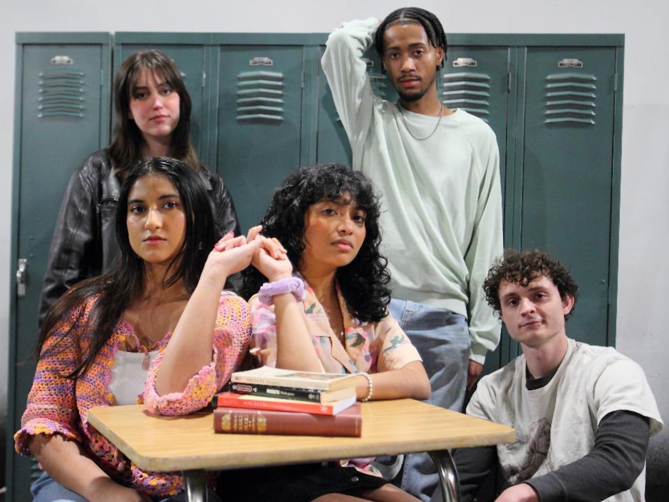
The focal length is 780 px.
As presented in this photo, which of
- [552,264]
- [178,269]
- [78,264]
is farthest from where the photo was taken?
[78,264]

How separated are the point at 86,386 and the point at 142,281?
1.03ft

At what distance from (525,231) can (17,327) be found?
6.84 feet

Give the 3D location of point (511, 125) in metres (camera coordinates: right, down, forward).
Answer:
(0.70, -0.50, 3.13)

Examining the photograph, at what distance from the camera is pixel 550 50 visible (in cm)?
312

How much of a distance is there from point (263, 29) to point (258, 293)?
207 cm

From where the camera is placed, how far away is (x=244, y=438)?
1.49 meters

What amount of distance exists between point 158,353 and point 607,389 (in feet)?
4.09

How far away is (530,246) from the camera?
313cm

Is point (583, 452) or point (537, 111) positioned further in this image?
point (537, 111)

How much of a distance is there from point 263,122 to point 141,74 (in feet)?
1.67

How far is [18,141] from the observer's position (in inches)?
125

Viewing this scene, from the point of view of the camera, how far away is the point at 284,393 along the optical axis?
1.58m

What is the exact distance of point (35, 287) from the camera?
3.17 m

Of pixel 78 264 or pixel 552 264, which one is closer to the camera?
pixel 552 264

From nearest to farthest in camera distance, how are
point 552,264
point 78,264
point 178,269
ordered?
point 178,269 < point 552,264 < point 78,264

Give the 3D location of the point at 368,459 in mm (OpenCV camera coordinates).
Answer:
(96, 590, 2214)

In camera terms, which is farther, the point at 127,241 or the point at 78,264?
the point at 78,264

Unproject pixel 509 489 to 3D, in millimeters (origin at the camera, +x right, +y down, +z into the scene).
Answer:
(443, 602, 1981)

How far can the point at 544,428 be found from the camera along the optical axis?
2309mm

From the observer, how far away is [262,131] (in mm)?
3161

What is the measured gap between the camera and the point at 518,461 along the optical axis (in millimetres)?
2318

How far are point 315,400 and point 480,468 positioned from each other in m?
0.98
